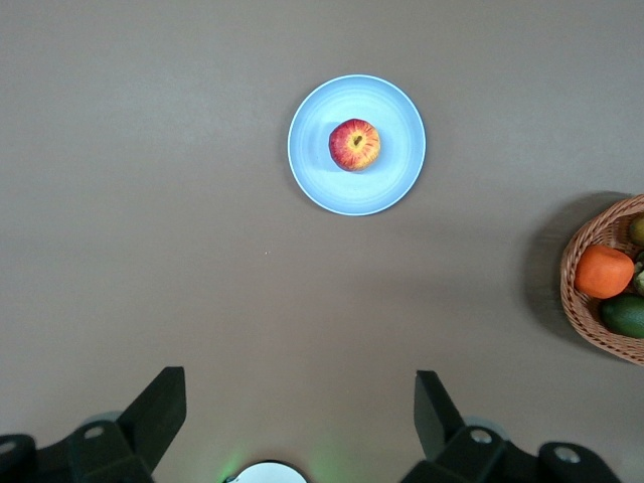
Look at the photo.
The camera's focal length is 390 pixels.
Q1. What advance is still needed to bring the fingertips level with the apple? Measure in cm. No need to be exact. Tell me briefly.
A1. I'd say 37 centimeters.

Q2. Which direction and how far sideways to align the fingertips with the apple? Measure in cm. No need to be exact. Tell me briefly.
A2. 5 centimeters to the right.

